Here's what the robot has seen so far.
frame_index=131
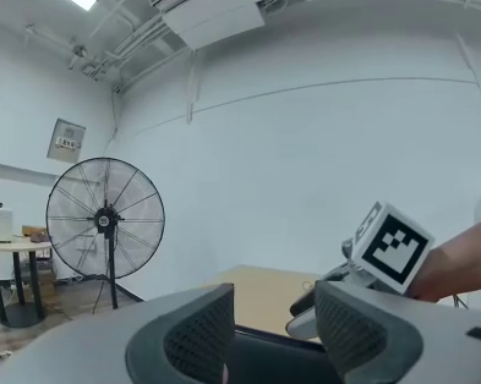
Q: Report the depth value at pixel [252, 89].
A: approx. 1.63 m
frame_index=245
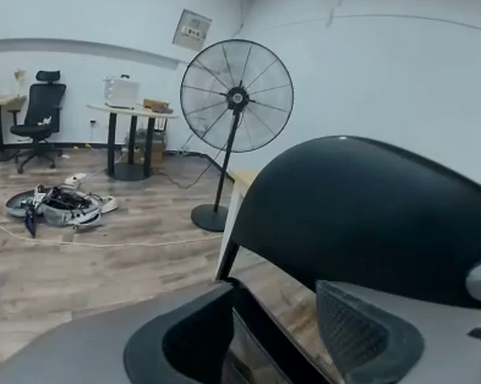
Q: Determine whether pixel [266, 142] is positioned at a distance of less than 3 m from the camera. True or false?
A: true
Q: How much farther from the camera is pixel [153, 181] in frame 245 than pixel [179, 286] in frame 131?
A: 0.40 m
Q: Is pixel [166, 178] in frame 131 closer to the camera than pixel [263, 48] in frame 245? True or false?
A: false
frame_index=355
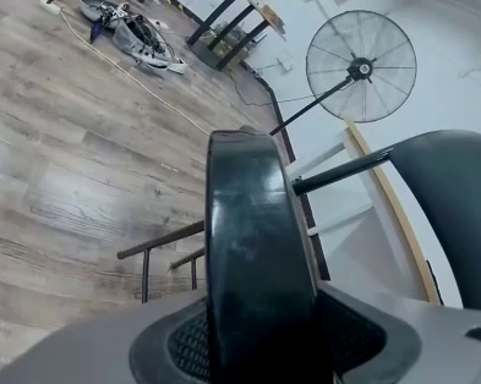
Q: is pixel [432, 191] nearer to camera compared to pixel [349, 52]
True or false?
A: true
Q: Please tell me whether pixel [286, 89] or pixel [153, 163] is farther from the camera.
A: pixel [286, 89]
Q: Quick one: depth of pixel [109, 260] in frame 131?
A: approx. 1.16 m
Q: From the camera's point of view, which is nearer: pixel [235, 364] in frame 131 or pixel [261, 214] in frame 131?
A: pixel [235, 364] in frame 131
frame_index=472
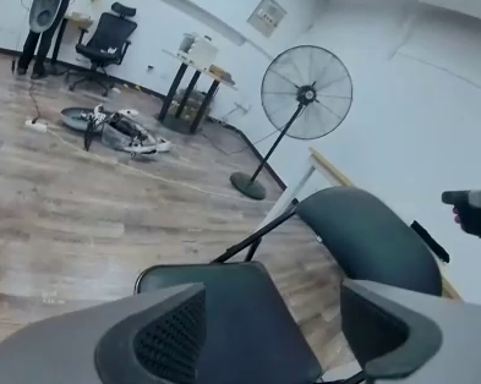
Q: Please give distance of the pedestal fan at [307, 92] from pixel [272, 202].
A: approx. 1.16 m
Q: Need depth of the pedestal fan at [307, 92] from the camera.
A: approx. 1.35 m
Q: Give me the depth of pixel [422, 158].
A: approx. 1.14 m
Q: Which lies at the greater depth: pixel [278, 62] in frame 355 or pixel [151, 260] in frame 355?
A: pixel [278, 62] in frame 355
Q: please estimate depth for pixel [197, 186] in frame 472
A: approx. 1.54 m
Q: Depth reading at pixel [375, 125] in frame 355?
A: approx. 1.50 m
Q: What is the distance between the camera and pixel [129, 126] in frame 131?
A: approx. 2.67 m
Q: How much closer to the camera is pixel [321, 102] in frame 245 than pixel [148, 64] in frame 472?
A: 0.96 m
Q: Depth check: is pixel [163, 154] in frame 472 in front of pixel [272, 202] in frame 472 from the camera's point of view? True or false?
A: true
